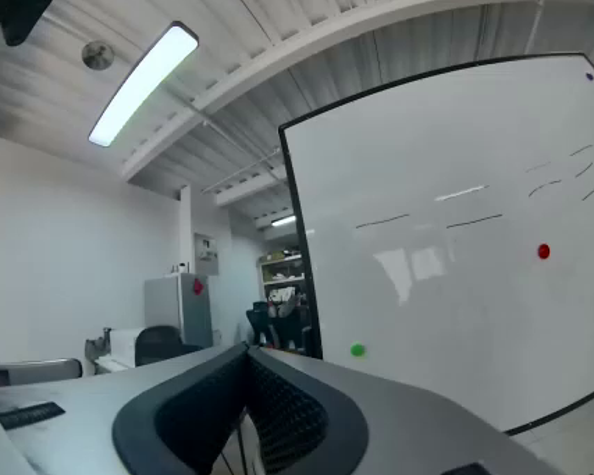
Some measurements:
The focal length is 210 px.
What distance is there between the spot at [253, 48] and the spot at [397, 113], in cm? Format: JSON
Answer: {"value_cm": 180}
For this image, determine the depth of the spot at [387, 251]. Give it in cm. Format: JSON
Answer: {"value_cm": 55}
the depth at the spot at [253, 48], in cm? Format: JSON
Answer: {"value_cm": 155}
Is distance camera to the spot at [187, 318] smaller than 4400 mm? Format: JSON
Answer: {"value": true}
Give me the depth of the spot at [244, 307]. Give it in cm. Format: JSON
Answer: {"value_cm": 410}
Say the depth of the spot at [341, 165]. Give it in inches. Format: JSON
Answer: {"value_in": 25}
